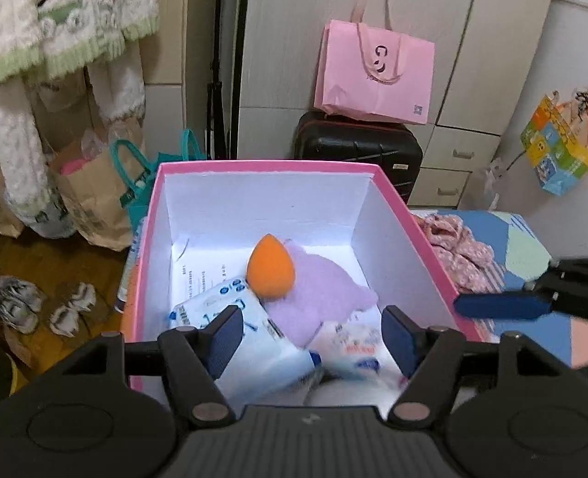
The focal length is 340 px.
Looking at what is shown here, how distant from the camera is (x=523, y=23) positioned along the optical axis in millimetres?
809

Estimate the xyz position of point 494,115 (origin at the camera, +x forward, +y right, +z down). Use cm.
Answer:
(108.4, 75.9, -47.0)

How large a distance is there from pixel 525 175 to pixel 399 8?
2.466 feet

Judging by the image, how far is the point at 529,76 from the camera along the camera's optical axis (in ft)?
3.166

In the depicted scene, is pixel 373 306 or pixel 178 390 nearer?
pixel 178 390

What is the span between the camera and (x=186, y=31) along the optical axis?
888mm

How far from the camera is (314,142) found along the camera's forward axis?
2.904 ft

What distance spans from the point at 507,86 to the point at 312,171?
114.5 centimetres

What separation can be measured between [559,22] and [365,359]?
1337 mm

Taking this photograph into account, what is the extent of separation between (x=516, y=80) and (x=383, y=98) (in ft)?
2.036

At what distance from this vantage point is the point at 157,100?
1044 millimetres

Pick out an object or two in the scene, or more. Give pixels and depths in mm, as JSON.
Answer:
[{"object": "pink paper bag", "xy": [375, 72], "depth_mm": 840}, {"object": "small tissue pack", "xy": [352, 351], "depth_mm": 225}, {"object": "black suitcase", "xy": [357, 144], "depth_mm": 887}, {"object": "blue-and-white wipes pack", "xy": [263, 351], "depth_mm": 219}, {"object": "pink box", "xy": [259, 164], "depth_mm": 299}, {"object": "floral cloth", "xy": [456, 247], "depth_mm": 379}]

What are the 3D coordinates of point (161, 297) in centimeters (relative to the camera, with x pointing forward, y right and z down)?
(25.4, -10.5, 4.6)

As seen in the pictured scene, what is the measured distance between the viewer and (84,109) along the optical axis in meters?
0.977

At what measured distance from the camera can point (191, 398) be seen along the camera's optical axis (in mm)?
68

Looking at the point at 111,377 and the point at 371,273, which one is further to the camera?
the point at 371,273

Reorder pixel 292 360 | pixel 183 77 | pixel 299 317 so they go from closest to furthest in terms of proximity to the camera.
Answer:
pixel 292 360, pixel 299 317, pixel 183 77

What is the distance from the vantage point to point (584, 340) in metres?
0.317
